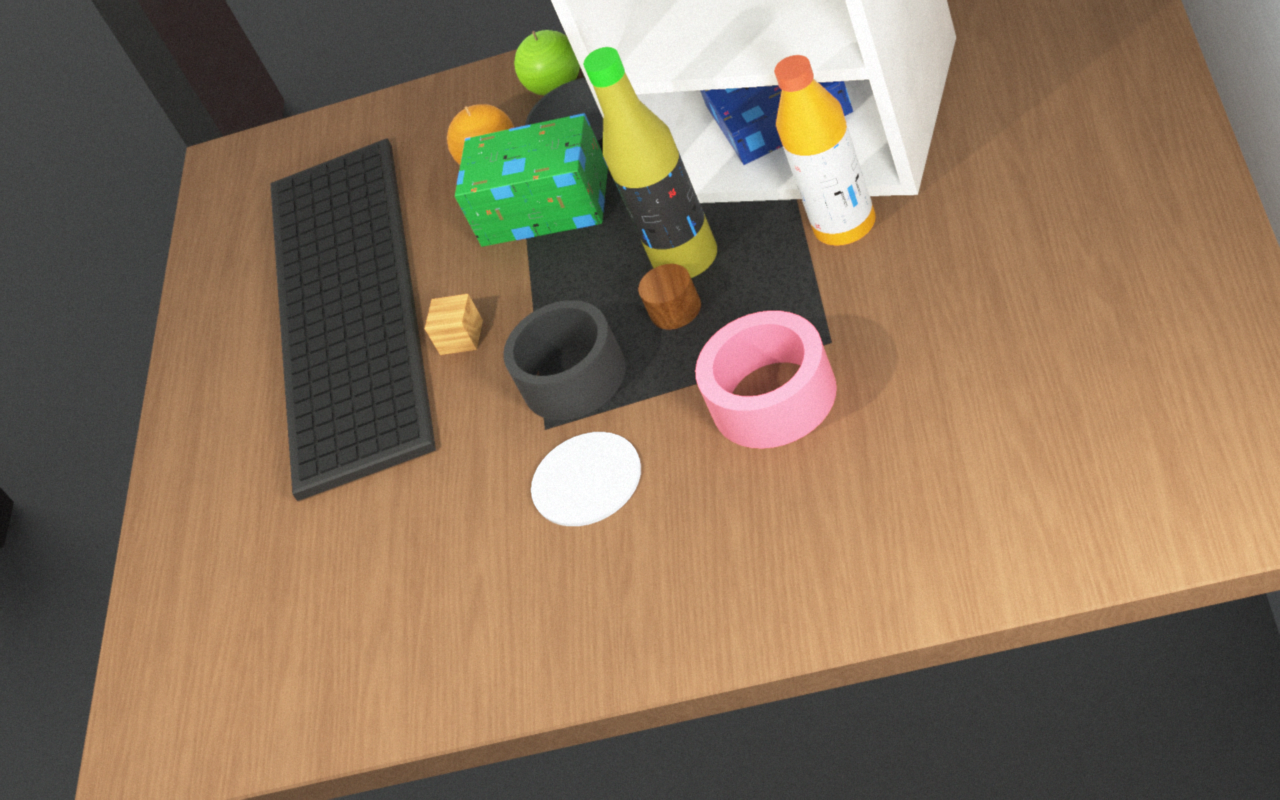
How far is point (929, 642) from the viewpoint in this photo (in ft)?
4.52

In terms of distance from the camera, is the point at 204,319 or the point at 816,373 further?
the point at 204,319

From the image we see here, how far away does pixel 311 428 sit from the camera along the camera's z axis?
1.71 metres

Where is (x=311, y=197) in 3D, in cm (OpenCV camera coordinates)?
(-32.7, -20.1, 192.2)

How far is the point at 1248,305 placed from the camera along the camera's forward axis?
148.4 cm

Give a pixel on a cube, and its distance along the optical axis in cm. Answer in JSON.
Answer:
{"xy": [454, 324], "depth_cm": 170.4}

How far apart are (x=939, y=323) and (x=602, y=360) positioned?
0.28 metres

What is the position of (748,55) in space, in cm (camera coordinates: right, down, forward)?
(9.2, -29.2, 163.6)

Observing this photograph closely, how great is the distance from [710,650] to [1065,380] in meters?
0.35

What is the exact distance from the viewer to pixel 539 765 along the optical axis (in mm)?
2572

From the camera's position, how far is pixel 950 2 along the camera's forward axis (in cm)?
183.0

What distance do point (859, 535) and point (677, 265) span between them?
1.074 ft

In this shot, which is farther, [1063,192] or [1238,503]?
[1063,192]

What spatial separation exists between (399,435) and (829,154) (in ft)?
1.44

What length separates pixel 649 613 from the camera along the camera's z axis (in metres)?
1.48

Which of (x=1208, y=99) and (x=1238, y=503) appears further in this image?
(x=1208, y=99)

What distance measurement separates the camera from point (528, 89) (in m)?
1.92

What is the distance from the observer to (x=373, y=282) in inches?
71.09
